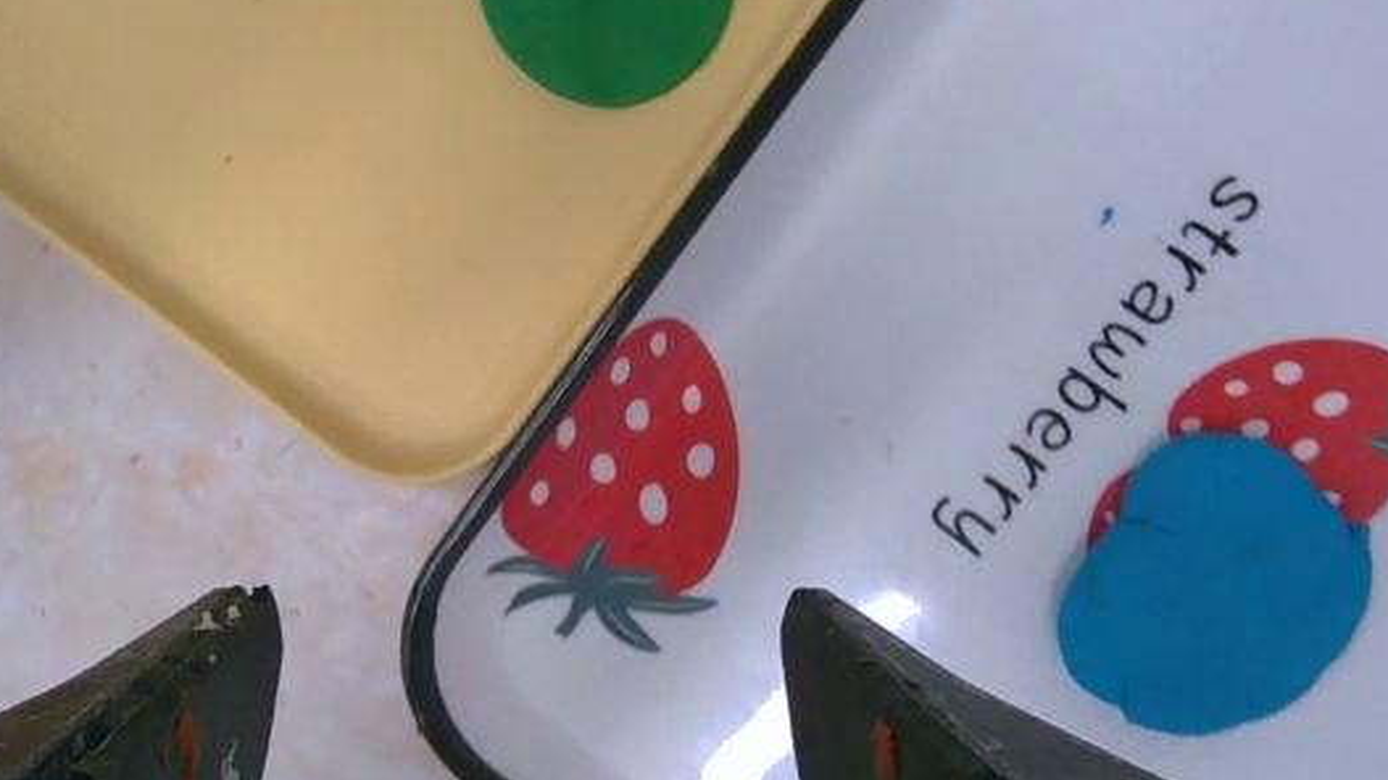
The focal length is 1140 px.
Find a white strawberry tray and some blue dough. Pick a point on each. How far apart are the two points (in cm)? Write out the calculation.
White strawberry tray: at (1204, 172), depth ≈ 26.9 cm
Blue dough: at (1220, 591), depth ≈ 26.7 cm
Difference in the image plane ≈ 10.0 cm
Depth difference = 26.9 - 26.7 = 0.2 cm
Distance = √(difference in the image plane² + depth difference²) = √(10.0² + 0.2²) = 10.0 cm
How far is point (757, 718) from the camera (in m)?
0.298
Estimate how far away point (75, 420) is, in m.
0.324
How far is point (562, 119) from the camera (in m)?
0.292
